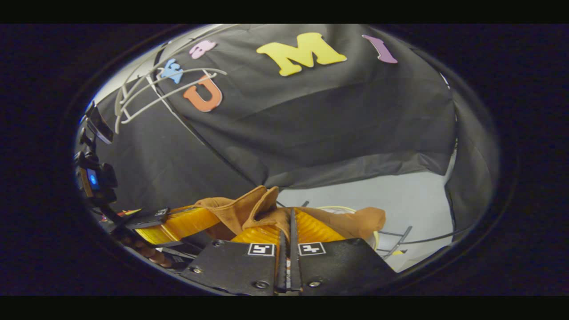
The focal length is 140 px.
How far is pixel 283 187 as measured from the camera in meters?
1.197

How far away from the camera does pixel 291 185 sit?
1.202 metres

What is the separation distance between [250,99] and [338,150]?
2.338 ft

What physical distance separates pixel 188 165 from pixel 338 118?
1032 mm

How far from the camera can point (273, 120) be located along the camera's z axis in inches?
30.19

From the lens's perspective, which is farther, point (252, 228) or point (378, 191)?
point (378, 191)

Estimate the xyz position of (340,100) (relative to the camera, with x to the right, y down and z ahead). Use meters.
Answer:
(0.299, -0.426, 0.574)

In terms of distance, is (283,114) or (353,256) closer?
(353,256)

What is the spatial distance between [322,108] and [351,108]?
16.8 centimetres

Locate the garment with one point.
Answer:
(242, 209)

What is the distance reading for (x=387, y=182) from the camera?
30.62 inches

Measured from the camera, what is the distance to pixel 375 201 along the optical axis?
29.58 inches

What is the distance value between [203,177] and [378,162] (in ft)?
4.410

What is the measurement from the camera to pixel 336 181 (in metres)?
1.055

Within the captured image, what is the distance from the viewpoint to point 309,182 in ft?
3.830

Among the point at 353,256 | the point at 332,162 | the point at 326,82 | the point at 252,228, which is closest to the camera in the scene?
the point at 353,256

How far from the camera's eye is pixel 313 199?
42.83 inches

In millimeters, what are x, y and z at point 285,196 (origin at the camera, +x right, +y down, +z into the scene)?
(7, 276, 1275)
